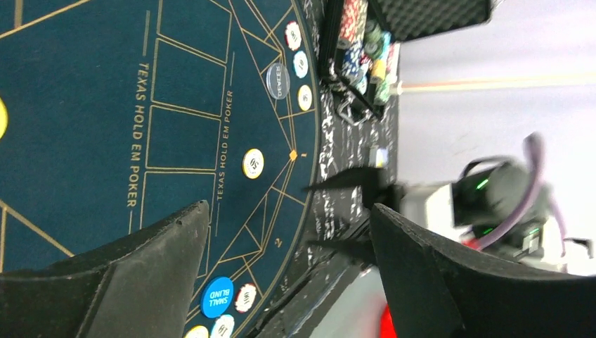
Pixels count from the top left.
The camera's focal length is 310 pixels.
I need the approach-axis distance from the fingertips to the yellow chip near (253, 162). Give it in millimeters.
191 mm.
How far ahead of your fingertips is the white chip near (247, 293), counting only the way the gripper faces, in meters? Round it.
0.06 m.
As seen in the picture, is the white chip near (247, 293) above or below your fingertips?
Below.
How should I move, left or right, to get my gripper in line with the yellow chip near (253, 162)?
Left.
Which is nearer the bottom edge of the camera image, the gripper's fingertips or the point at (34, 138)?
The gripper's fingertips.
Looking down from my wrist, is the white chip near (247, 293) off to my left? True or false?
True.
